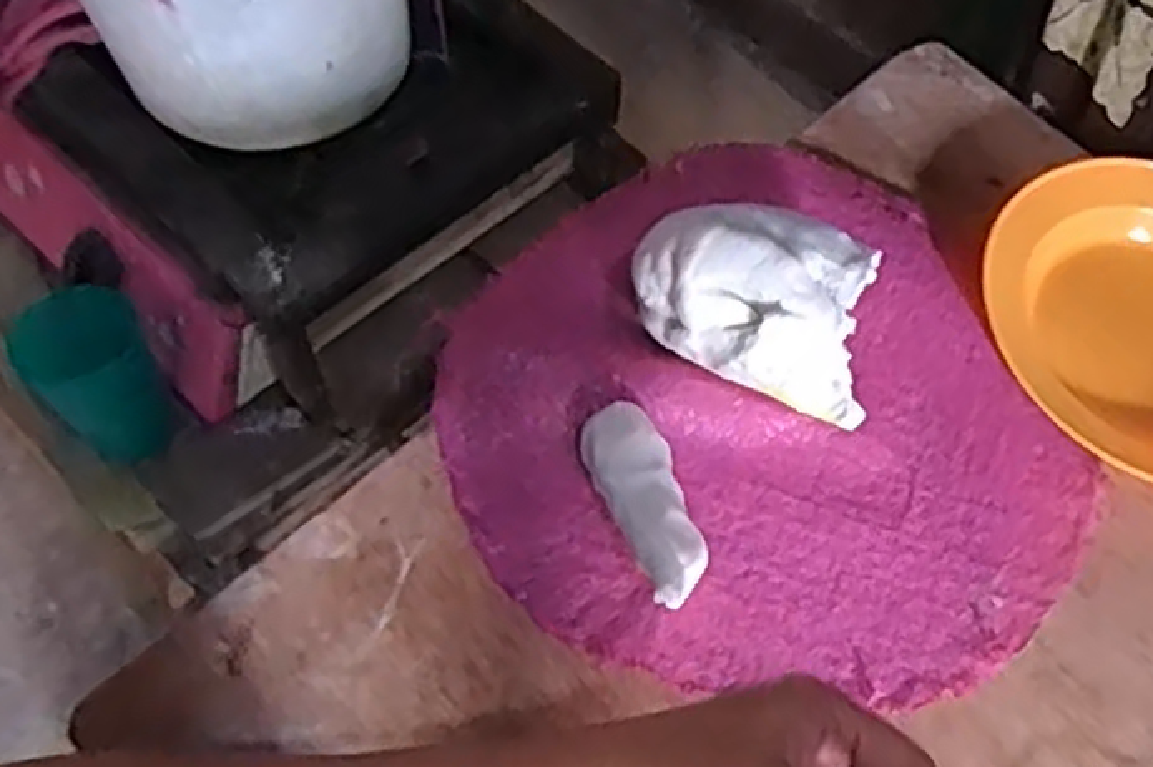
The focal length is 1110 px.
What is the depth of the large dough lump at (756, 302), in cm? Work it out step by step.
Edge pixels: (630, 259), (851, 356)
Real size ≈ 12.8 cm
Size in pixels = sqrt((851 - 630)^2 + (356 - 259)^2) = 241 px
Distance = focal length * real size / size in pixels = 1110 * 12.8 / 241 = 59.0 cm
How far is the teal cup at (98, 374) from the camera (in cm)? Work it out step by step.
Edge pixels: (54, 289), (126, 464)
Real size ≈ 12.9 cm
Size in pixels = sqrt((126 - 54)^2 + (464 - 289)^2) = 189 px
Distance = focal length * real size / size in pixels = 1110 * 12.9 / 189 = 75.8 cm
